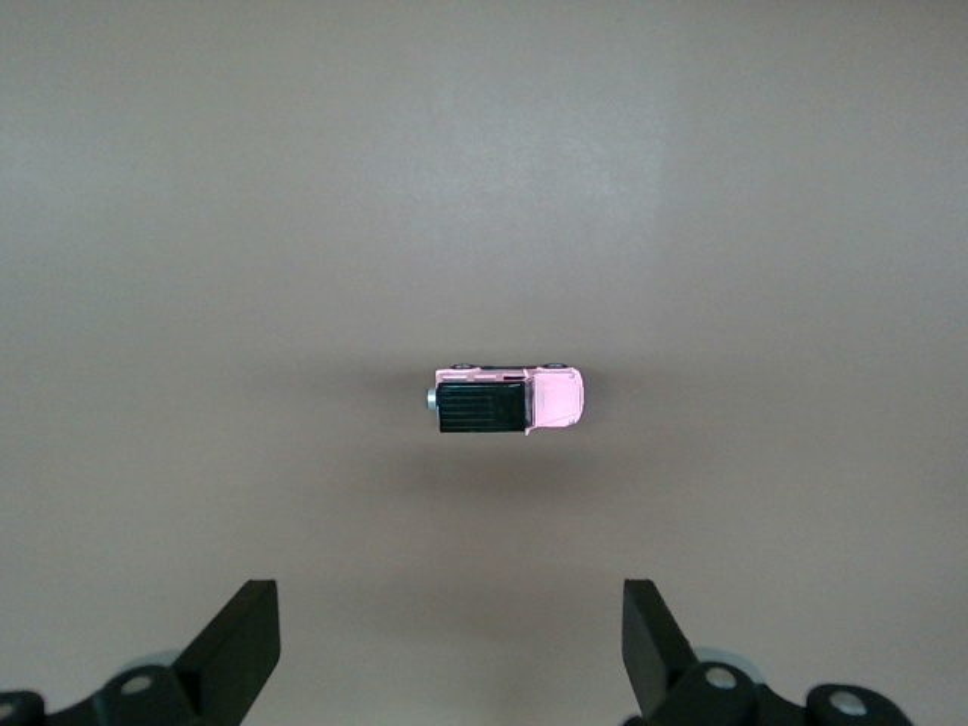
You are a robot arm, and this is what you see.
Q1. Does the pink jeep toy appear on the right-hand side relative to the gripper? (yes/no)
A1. Yes.

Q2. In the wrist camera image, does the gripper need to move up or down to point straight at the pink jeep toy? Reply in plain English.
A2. To line up on the pink jeep toy, the camera view shows the gripper should go up.

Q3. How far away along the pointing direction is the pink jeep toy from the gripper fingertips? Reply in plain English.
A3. Moving straight along its axis, the tool tip reaches the level of the pink jeep toy after 31.0 centimeters.

